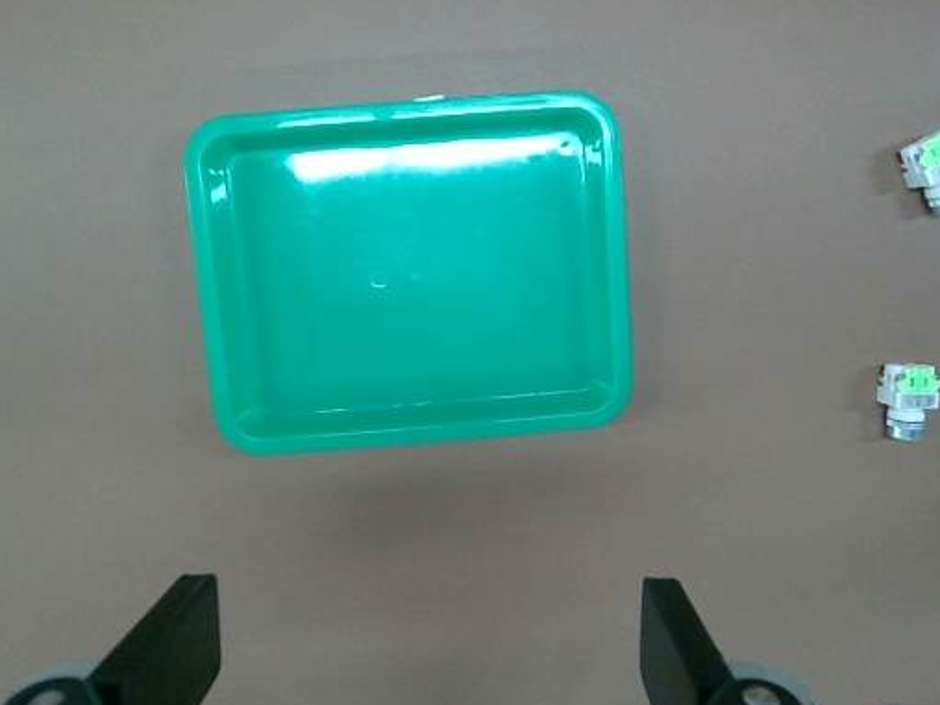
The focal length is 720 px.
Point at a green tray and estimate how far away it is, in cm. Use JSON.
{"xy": [411, 263], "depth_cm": 58.7}
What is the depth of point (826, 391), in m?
0.62
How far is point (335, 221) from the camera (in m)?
0.58
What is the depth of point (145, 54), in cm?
56.0
